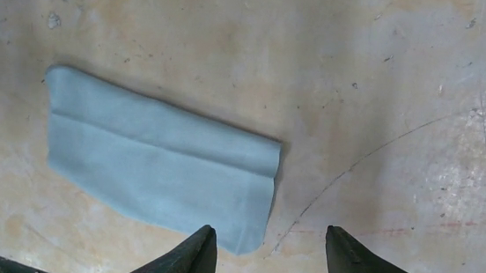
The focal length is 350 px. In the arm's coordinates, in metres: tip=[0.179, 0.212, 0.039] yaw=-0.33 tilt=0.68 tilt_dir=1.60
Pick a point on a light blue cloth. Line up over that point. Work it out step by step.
Light blue cloth: pixel (173, 168)
Where the gripper would land: (290, 210)
Error right in the picture: about -0.065 m
Error up in the picture: about 0.018 m
Picture right, in the arm's axes = (cos(yaw), sin(yaw)) = (cos(-0.33), sin(-0.33)) = (0.946, -0.324)
Picture up, in the arm's axes = (-sin(yaw), cos(yaw)) = (0.324, 0.946)
Move = error right * picture right + error up * picture up = -0.065 * (0.946, -0.324) + 0.018 * (0.324, 0.946) = (-0.056, 0.038) m
Goal = tip + move = (0.179, 0.212) + (-0.056, 0.038) = (0.123, 0.250) m
Length of the move = sqrt((-0.056)^2 + 0.038^2) = 0.068 m
Lined up before moving (within 0.02 m)? 0.068 >= 0.02, so no
